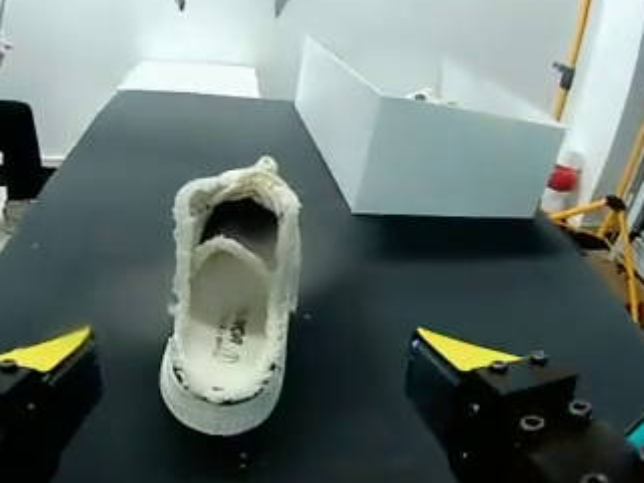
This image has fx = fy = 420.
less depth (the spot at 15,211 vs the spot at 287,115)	the spot at 287,115
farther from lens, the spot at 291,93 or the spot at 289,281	the spot at 291,93
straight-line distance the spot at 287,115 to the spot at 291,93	980 millimeters
